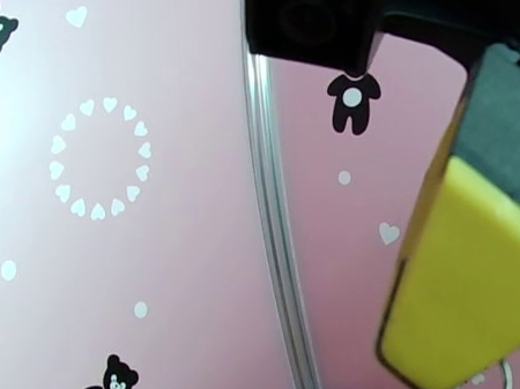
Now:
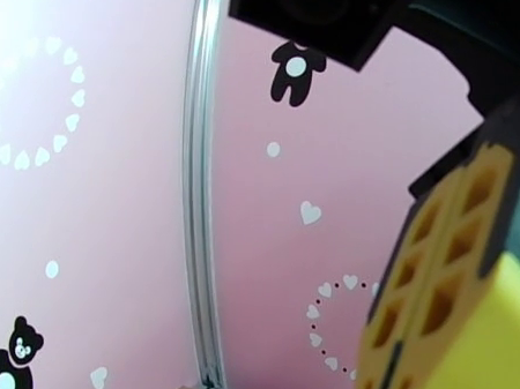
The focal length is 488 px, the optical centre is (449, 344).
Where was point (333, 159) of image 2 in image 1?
[403, 180]
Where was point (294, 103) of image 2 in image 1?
[356, 131]
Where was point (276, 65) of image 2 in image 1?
[333, 98]
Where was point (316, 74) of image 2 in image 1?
[372, 102]
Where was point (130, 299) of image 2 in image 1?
[222, 333]
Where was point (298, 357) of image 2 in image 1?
hidden
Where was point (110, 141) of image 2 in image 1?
[183, 187]
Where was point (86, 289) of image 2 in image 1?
[177, 326]
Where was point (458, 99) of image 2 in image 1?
hidden
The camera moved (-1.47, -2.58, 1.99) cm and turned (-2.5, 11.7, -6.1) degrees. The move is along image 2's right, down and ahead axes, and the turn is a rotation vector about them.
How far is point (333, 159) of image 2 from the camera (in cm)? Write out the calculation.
Same point in image 1: (403, 180)
Lens distortion: too large to triangulate
Depth ≈ 63.2 cm
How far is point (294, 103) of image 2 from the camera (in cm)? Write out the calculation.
Same point in image 1: (356, 131)
Lens distortion: too large to triangulate
Depth ≈ 61.2 cm
